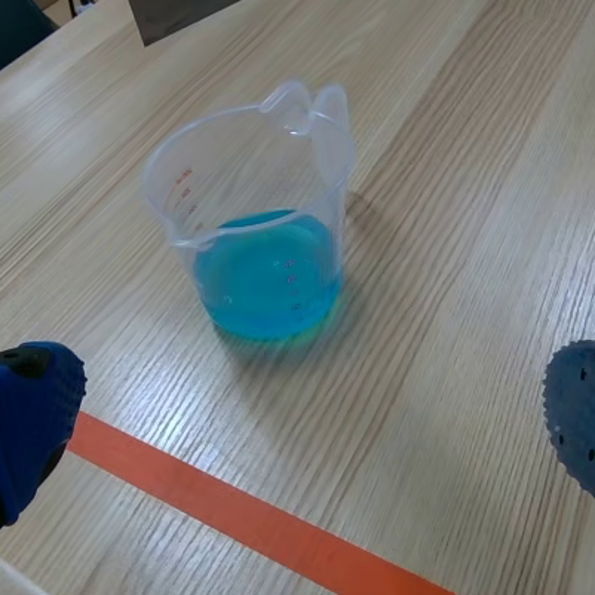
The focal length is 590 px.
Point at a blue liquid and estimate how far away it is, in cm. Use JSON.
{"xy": [269, 282], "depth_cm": 26.0}
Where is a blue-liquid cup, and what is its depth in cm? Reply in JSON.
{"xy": [245, 186], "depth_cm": 31.2}
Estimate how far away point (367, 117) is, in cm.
40.7
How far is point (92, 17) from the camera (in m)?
0.598
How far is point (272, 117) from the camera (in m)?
0.285
